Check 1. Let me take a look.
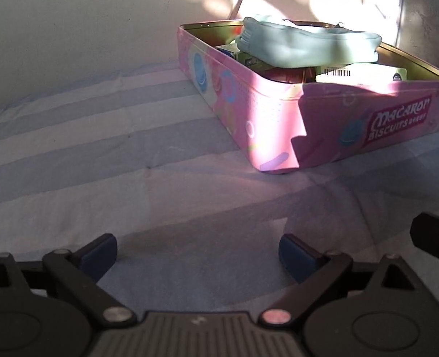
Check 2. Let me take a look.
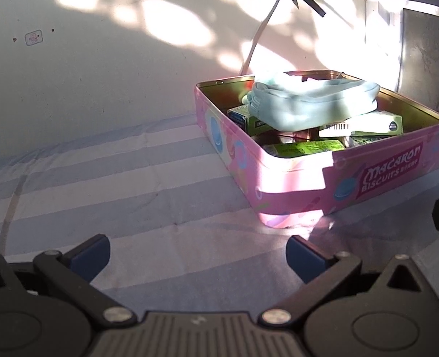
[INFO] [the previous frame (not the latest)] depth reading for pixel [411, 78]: 31.3cm
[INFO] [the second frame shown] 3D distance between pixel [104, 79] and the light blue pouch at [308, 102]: 36.3cm
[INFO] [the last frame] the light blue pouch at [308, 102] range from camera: 26.8cm
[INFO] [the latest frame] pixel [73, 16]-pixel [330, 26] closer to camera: pixel [73, 16]
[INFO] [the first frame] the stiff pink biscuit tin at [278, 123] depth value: 17.4cm
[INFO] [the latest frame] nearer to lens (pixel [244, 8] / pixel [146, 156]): pixel [146, 156]
